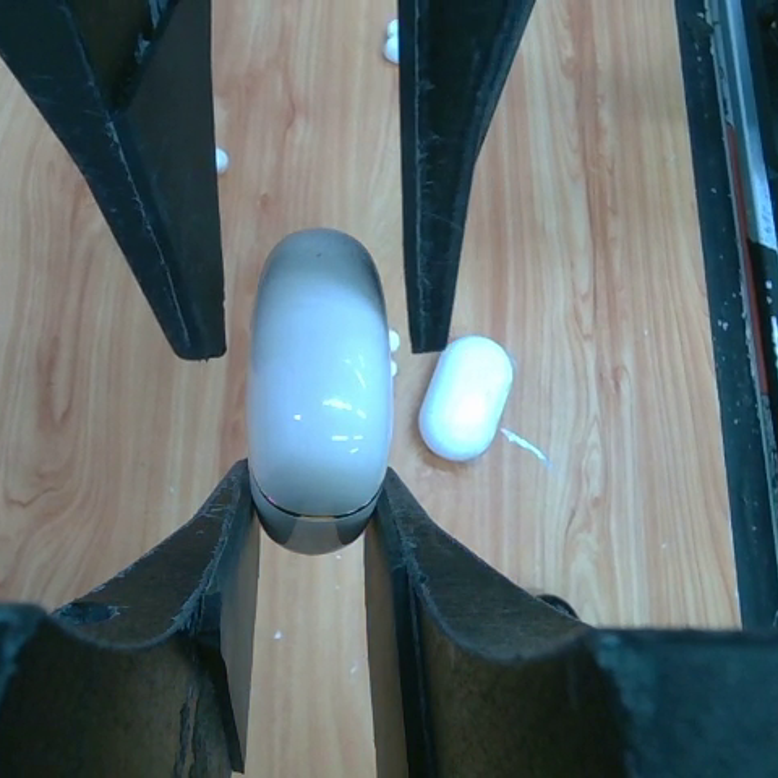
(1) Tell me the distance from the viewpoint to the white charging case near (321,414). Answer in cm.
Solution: ~10.0 centimeters
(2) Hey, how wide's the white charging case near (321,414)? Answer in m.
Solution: ~0.021 meters
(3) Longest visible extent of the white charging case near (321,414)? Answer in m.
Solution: ~0.053 meters
